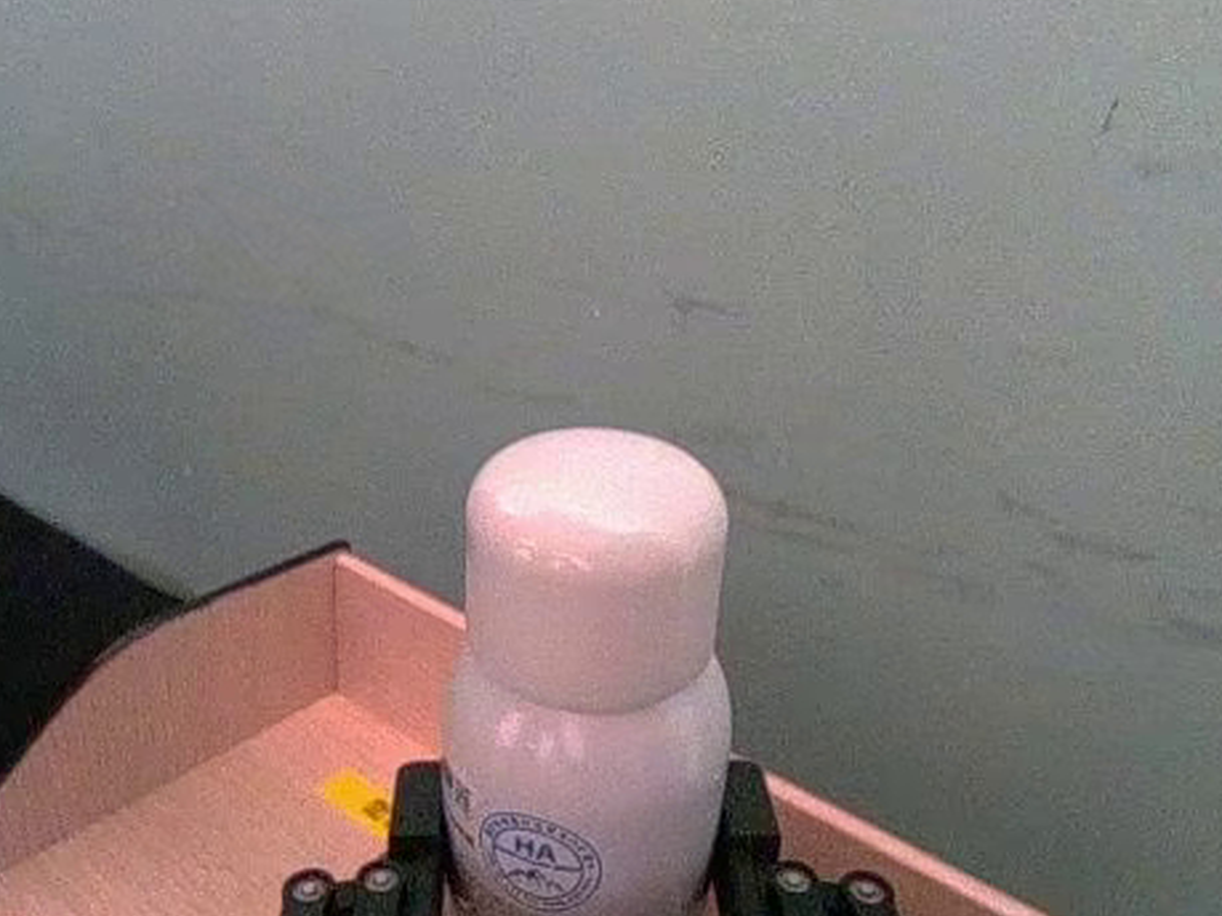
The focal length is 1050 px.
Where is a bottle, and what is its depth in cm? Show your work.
Position in the image: (587, 728)
Edge pixels: (445, 728), (728, 728)
Apparent span = 728 − 445 = 283 px
True span ≈ 3.7 cm
Depth = focal length × true span / apparent span = 1050 × 3.7 / 283 = 13.7 cm
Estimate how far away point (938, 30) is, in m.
0.263
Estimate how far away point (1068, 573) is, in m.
0.286
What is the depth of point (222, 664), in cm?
31.9
